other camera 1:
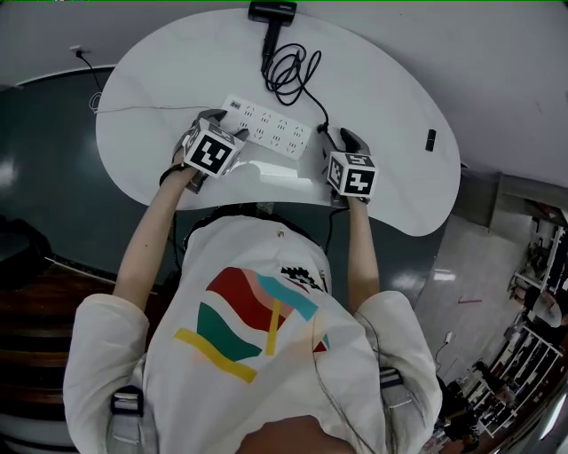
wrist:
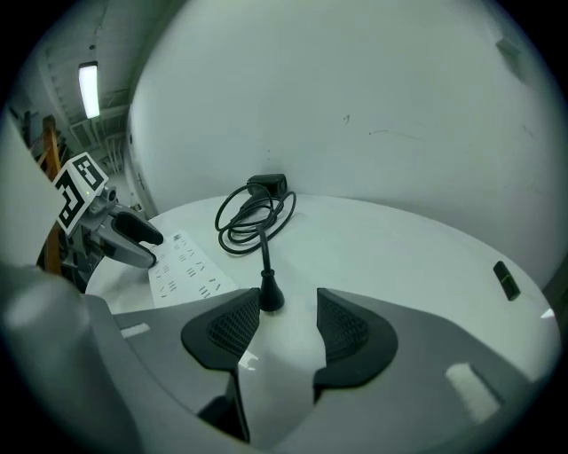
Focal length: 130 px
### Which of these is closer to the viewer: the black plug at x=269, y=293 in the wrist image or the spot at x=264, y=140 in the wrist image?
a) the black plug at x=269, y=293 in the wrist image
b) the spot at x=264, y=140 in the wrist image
a) the black plug at x=269, y=293 in the wrist image

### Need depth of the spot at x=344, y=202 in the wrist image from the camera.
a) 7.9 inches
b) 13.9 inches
b) 13.9 inches

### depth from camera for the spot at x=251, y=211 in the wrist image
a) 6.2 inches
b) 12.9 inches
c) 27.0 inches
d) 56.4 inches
b) 12.9 inches

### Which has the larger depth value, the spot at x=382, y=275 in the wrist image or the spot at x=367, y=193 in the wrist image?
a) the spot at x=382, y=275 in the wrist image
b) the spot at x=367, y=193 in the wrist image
b) the spot at x=367, y=193 in the wrist image

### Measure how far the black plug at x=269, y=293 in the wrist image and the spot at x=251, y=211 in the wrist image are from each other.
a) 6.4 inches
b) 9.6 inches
b) 9.6 inches

